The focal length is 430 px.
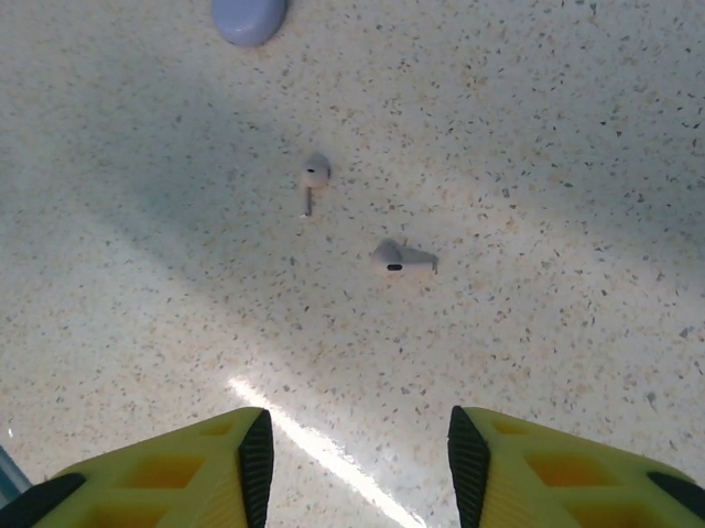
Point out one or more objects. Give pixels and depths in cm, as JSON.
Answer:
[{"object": "closed purple round case", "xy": [250, 17], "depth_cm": 25.7}]

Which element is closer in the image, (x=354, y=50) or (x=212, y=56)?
(x=354, y=50)

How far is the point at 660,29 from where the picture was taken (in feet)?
0.64

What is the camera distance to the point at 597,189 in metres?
0.20

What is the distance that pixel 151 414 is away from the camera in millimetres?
287

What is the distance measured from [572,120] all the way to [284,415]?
218 millimetres

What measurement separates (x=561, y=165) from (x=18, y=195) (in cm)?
40.8

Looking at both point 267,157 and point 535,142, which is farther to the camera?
point 267,157

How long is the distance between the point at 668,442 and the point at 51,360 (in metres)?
0.39

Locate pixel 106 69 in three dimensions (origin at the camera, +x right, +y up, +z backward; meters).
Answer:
(-0.190, 0.152, -0.327)

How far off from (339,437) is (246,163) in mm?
175

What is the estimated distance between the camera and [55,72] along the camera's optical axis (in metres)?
0.35

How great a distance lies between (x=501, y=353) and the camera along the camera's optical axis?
8.27 inches

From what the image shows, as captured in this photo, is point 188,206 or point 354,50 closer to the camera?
point 354,50

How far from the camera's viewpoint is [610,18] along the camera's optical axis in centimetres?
20.2

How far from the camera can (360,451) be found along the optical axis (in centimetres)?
23.3

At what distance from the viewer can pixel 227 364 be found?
26.8 cm

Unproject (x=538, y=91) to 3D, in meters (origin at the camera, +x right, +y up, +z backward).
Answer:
(0.091, 0.087, -0.211)
